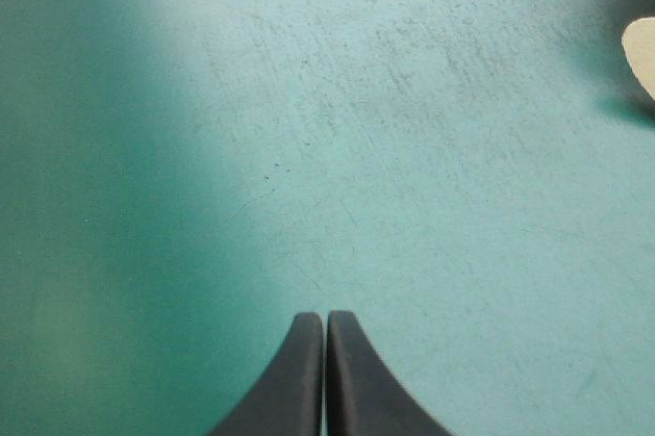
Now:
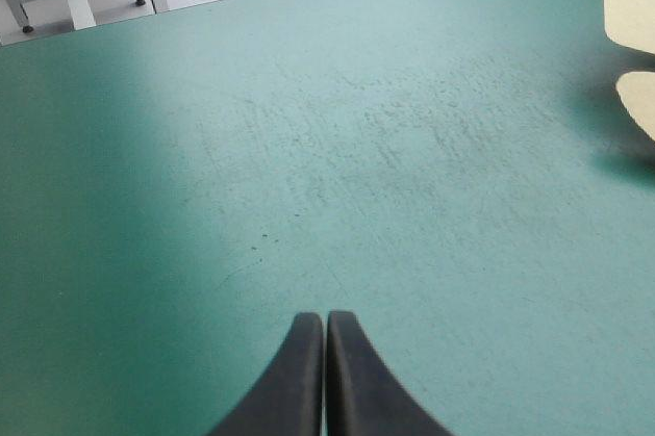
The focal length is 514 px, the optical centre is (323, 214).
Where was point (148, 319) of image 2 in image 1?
[170, 246]
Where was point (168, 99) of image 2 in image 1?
[171, 12]
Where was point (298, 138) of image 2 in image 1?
[307, 60]
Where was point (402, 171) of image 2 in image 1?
[412, 97]
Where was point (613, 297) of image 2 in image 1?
[608, 229]
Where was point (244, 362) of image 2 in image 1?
[261, 287]
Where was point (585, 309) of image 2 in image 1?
[580, 241]
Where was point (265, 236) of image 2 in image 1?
[276, 165]
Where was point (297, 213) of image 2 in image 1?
[307, 142]
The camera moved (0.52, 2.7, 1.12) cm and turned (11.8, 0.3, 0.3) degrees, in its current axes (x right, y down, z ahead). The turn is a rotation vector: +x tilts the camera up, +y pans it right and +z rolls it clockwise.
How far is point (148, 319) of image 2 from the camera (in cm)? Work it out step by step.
Match in image 1: (170, 246)
Lens distortion: small
With the camera's turn undone = (170, 246) rotated by (-11.8, -0.3, -0.3) degrees = (162, 356)
Parallax in y = 356 − 319 = 37 px
Pixels from centre = 356 − 214 = 142 px
Depth = (focal length × move down − pixels from centre × move ahead) / parallax = (514 × 2.7 − 142 × 1.12) / 37 = (1387.8 − 159.04) / 37 = 1228.76 / 37 = 33.2 cm
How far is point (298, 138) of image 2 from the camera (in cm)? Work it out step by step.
Match in image 1: (307, 60)
Lens distortion: small
With the camera's turn undone = (307, 60) rotated by (-11.8, -0.3, -0.3) degrees = (304, 170)
Parallax in y = 170 − 138 = 32 px
Pixels from centre = 170 − 214 = -44 px
Depth = (focal length × move down − pixels from centre × move ahead) / parallax = (514 × 2.7 − (-44) × 1.12) / 32 = (1387.8 − (-49.28)) / 32 = 1437.08 / 32 = 44.9 cm
